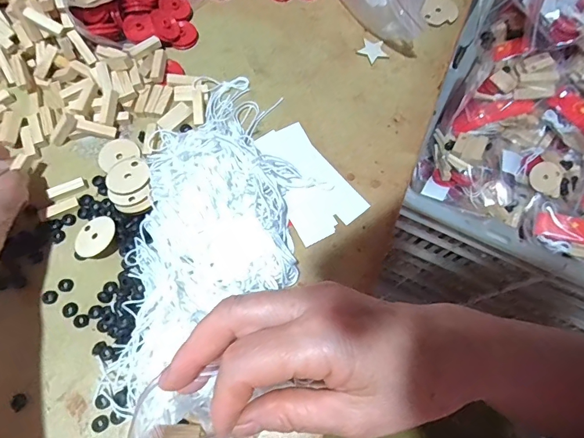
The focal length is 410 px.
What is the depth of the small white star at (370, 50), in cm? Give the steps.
Edges: (357, 53), (387, 53)
Real span ≈ 2.8 cm
Span in pixels = 387 - 357 = 30 px
Depth = focal length × real span / span in pixels = 410 × 2.8 / 30 = 38.3 cm
